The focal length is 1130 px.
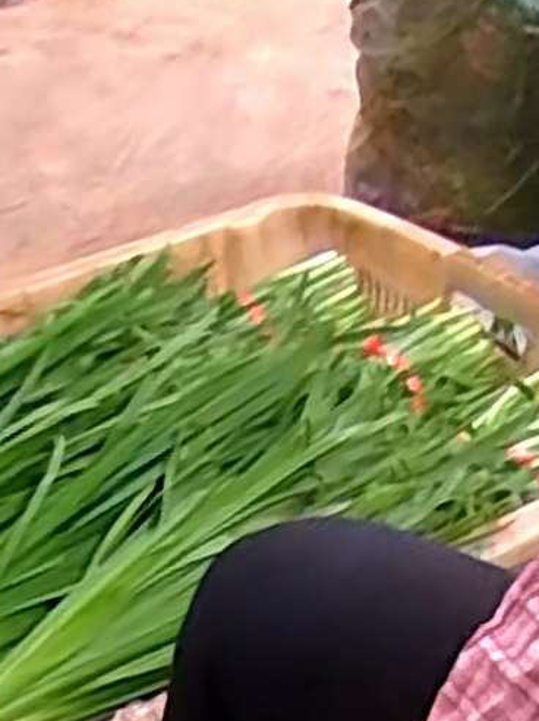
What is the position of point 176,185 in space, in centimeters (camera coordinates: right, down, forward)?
(-15.2, -28.0, 186.6)

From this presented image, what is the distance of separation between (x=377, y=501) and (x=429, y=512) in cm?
3.3

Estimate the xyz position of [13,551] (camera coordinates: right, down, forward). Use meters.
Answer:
(-0.150, 0.112, 0.651)

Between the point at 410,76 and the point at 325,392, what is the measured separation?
76.8 cm

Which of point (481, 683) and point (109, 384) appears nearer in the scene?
point (481, 683)

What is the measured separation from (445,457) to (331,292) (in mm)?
343

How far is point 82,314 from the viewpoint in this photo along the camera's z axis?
0.80 meters

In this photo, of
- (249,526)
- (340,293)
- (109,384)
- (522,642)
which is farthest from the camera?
(340,293)

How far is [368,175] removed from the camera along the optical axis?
1.48 m

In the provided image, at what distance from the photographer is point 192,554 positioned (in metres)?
0.63

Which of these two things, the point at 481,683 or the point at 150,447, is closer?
the point at 481,683

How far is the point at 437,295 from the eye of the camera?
3.166ft

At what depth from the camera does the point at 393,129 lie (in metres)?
1.42

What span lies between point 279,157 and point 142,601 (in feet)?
4.76

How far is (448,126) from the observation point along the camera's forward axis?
54.36 inches

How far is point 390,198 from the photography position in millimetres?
1483

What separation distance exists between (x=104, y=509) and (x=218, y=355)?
15.2 centimetres

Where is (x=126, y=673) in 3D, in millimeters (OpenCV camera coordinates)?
(-74, 163, 574)

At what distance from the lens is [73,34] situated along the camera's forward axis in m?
2.48

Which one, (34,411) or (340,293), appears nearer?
(34,411)

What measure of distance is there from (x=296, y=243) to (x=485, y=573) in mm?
554

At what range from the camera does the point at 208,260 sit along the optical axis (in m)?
0.97

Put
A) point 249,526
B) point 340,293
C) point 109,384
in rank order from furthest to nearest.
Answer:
point 340,293 → point 109,384 → point 249,526
